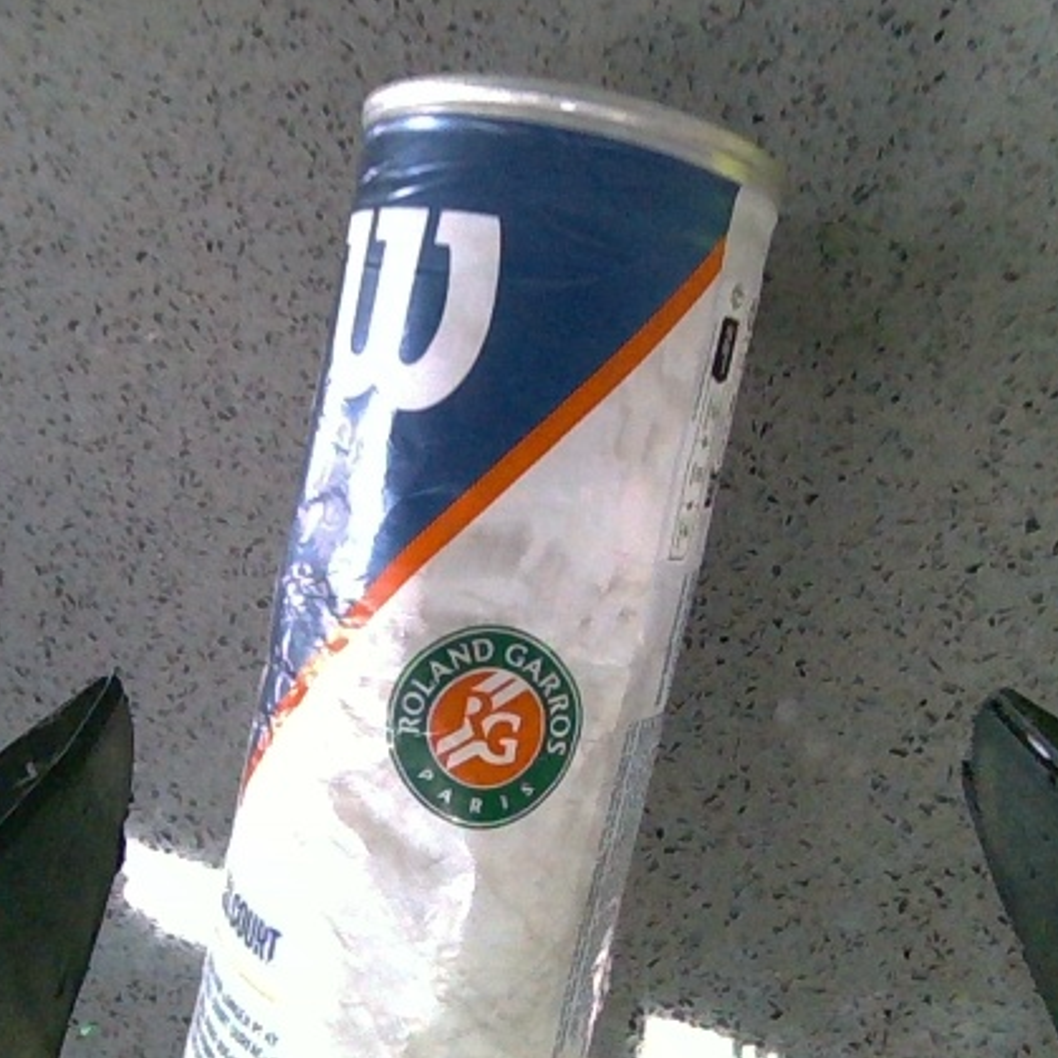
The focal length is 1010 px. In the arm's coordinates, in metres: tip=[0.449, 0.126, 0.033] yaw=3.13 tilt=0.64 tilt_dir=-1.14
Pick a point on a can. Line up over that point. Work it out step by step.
Can: at (559, 246)
Where the gripper would land: (601, 657)
Error right in the image: about -0.005 m
Error up in the image: about 0.058 m
Image right, in the arm's axes = (cos(yaw), sin(yaw)) = (cos(3.13), sin(3.13)) = (-1.000, 0.012)
Image up, in the arm's axes = (-sin(yaw), cos(yaw)) = (-0.012, -1.000)
Move = error right * image right + error up * image up = -0.005 * (-1.000, 0.012) + 0.058 * (-0.012, -1.000) = (0.004, -0.058) m
New position = tip + move = (0.449, 0.126) + (0.004, -0.058) = (0.453, 0.068) m
Distance to move = sqrt(0.004^2 + (-0.058)^2) = 0.058 m
Lined up to begin with (within 0.02 m)? 0.058 >= 0.02, so no
